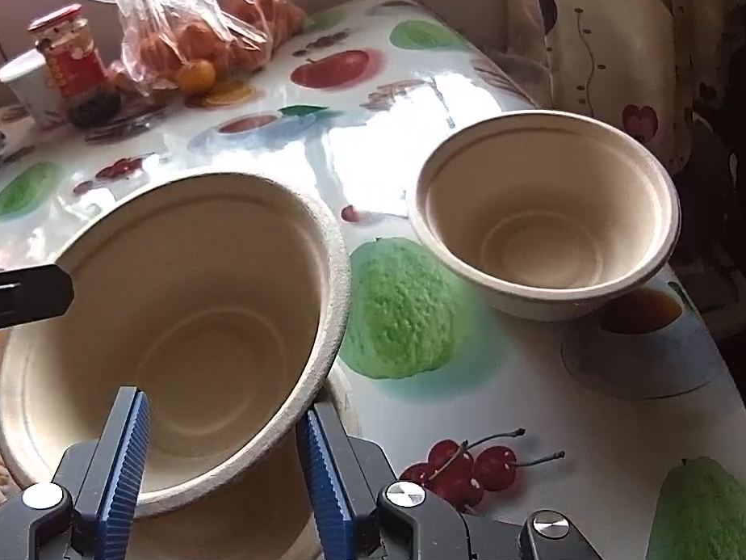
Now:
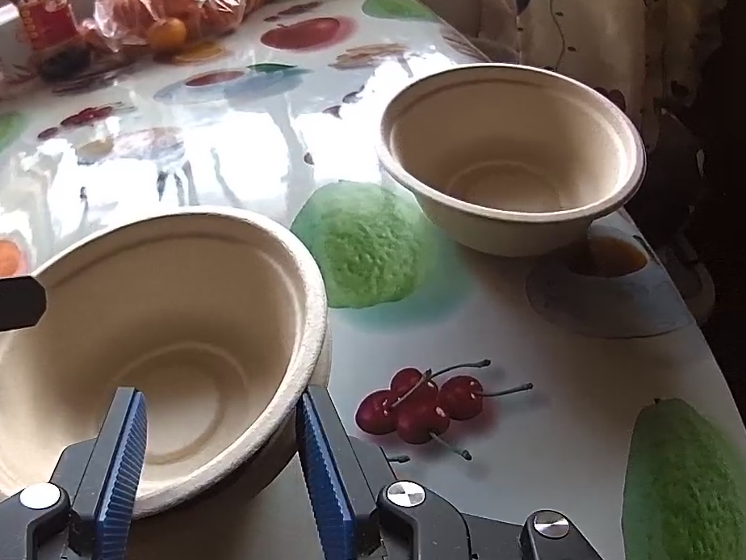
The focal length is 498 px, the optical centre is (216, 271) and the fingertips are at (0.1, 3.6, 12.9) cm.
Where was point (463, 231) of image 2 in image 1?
[500, 301]
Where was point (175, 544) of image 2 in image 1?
out of view
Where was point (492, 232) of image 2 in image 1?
[529, 306]
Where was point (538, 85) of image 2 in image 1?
[574, 132]
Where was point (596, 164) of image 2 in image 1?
[631, 218]
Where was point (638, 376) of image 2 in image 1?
[667, 437]
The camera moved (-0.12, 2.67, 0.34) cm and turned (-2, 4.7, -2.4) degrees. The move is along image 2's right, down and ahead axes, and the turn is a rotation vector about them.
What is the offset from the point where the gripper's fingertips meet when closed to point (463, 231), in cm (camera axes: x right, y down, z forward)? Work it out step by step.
Same point in image 1: (500, 301)
Lens distortion: too large to triangulate
Estimated depth ≈ 18.4 cm
Right of the camera ≈ 10.0 cm
Down from the camera ≈ -1.6 cm
From the fingertips = (right, down, depth) - fingertips = (10.0, -1.6, 18.4) - (0.1, 3.6, 12.9) = (9.9, -5.2, 5.5) cm
Between the fingers? no
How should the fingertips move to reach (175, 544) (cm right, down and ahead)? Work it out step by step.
Same point in image 1: out of view, so can't triangulate
Estimated depth ≈ 15.3 cm
Right of the camera ≈ -1.4 cm
Down from the camera ≈ 9.4 cm
From the fingertips = (right, down, depth) - fingertips = (-1.4, 9.4, 15.3) - (0.1, 3.6, 12.9) = (-1.5, 5.8, 2.4) cm
Between the fingers? no
